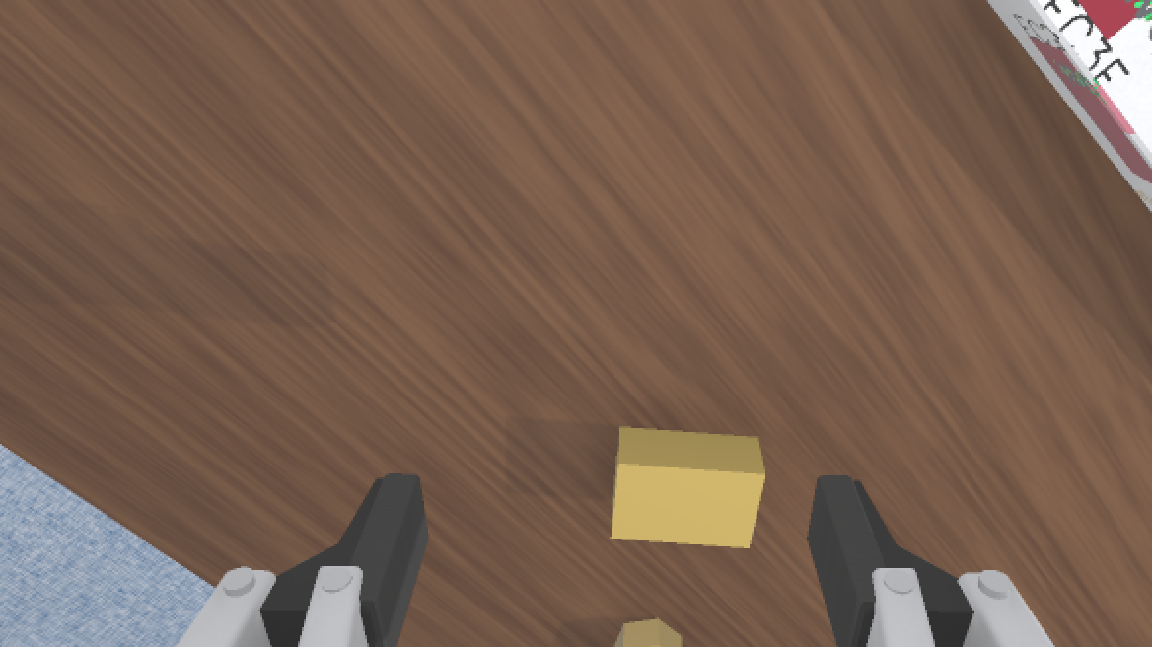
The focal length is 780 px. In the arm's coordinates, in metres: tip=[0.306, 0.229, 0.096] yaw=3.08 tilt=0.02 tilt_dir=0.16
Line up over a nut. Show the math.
Nut: pixel (648, 642)
Going straight down, the gripper lands at: (623, 351)
Error right in the image ≈ 0.007 m
Error up in the image ≈ -0.101 m
Image right, in the arm's axes = (cos(yaw), sin(yaw)) = (cos(3.08), sin(3.08)) = (-0.998, 0.062)
Image up, in the arm's axes = (-sin(yaw), cos(yaw)) = (-0.062, -0.998)
Move = error right × image right + error up × image up = 0.007 × (-0.998, 0.062) + (-0.101) × (-0.062, -0.998) = (-0.001, 0.101) m
Target = tip + move = (0.306, 0.229) + (-0.001, 0.101) = (0.305, 0.330) m
Distance to move = √((-0.001)² + 0.101²) = 0.101 m
Lined up to begin with (within 0.02 m)? 0.101 ≥ 0.02, so no
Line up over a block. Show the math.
Block: pixel (687, 488)
Going straight down, the gripper lands at: (623, 351)
Error right in the image ≈ 0.016 m
Error up in the image ≈ -0.032 m
Image right, in the arm's axes = (cos(yaw), sin(yaw)) = (cos(3.08), sin(3.08)) = (-0.998, 0.062)
Image up, in the arm's axes = (-sin(yaw), cos(yaw)) = (-0.062, -0.998)
Move = error right × image right + error up × image up = 0.016 × (-0.998, 0.062) + (-0.032) × (-0.062, -0.998) = (-0.014, 0.033) m
Target = tip + move = (0.306, 0.229) + (-0.014, 0.033) = (0.292, 0.262) m
Distance to move = √((-0.014)² + 0.033²) = 0.036 m
Lined up to begin with (within 0.02 m)? 0.036 ≥ 0.02, so no
